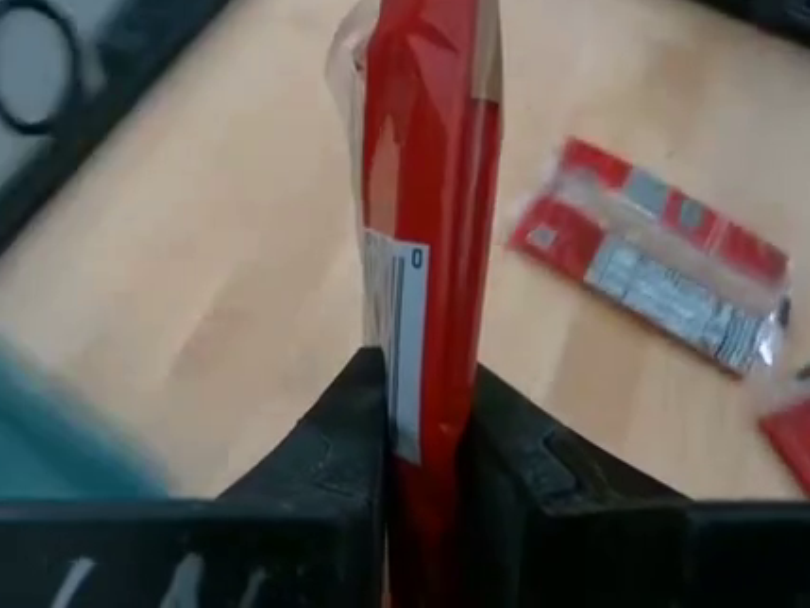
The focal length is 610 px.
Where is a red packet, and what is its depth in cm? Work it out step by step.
Pixel: (616, 229)
Edge pixels: (543, 188), (784, 325)
Apparent size = √((784 − 543)² + (325 − 188)²) = 277 px
True size ≈ 16.9 cm
Distance from the camera = focal length × true size / apparent size = 610 × 16.9 / 277 = 37.2 cm
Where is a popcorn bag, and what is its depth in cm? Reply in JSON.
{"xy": [414, 72], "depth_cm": 7.4}
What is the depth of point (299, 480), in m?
0.061
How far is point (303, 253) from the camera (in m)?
0.350
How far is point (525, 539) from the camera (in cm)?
6.0
